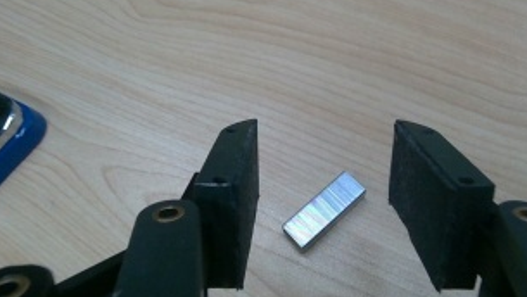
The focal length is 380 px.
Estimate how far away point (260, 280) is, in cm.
14.5
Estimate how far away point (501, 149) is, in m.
0.17
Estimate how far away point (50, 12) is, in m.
0.24
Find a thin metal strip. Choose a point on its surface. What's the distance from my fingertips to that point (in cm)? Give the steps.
Where the fingertips would meet: at (322, 147), depth ≈ 11.2 cm
Thin metal strip: at (315, 218), depth ≈ 14.9 cm
Ahead = object depth - fingertip depth = 14.9 - 11.2 = 3.7 cm
Right of the fingertips ≈ 0.0 cm
Down from the fingertips ≈ 3.0 cm
Straight-line distance = √(ahead² + right² + down²) = √(3.7² + 0.0² + 3.0²) = 4.8 cm
